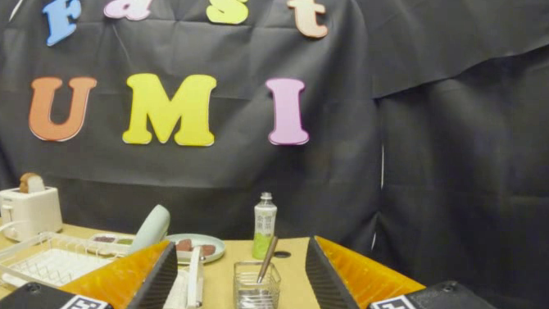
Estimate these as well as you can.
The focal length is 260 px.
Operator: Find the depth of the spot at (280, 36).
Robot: It's about 1.068 m away.
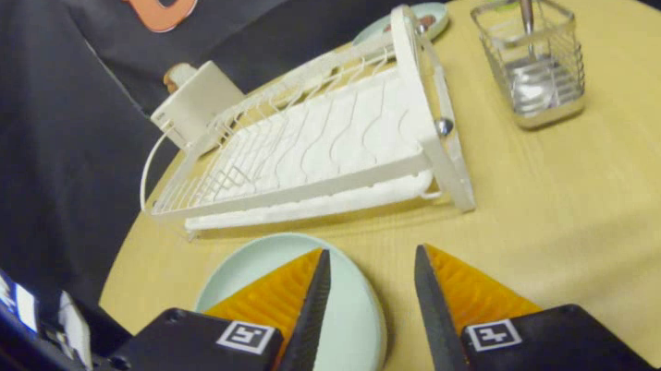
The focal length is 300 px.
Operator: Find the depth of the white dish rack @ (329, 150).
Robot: It's about 0.350 m away.
